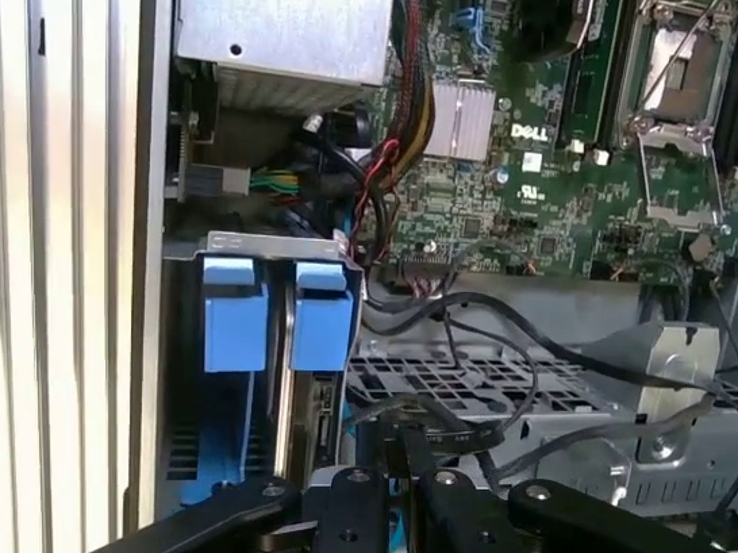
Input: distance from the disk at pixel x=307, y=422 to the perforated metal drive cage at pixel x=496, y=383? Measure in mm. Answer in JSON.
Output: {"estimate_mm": 168}
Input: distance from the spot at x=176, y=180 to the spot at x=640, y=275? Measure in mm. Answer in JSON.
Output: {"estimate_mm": 335}
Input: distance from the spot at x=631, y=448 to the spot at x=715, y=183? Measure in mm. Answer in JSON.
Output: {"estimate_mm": 192}
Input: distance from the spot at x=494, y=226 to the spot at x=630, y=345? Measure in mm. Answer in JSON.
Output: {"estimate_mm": 107}
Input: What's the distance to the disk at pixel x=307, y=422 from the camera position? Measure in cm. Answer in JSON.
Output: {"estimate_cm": 19.8}
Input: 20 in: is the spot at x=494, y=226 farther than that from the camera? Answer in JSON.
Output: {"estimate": false}
